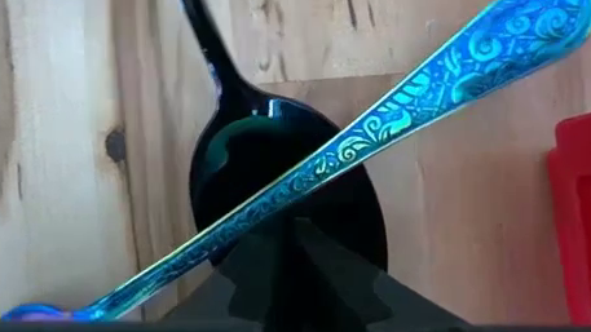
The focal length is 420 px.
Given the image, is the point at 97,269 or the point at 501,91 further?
the point at 501,91

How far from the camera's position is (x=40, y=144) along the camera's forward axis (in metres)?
0.09

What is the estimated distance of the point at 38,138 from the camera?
93 mm

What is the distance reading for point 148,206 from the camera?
0.326ft

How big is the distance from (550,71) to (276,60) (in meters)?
0.07

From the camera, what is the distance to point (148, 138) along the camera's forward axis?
9.9 centimetres

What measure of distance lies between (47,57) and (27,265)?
5.0cm

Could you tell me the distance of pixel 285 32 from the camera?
0.11m

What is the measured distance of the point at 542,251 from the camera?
0.12 metres

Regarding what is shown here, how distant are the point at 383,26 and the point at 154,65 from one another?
5.8cm

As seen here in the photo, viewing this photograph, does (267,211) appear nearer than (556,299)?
Yes

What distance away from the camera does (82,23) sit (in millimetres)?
95

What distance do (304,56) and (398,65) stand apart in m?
0.03

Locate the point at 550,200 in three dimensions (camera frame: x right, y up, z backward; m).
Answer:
(0.068, -0.009, -0.121)

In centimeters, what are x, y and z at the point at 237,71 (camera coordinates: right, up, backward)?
(-1.5, 2.4, -10.5)

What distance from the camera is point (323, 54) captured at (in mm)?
108
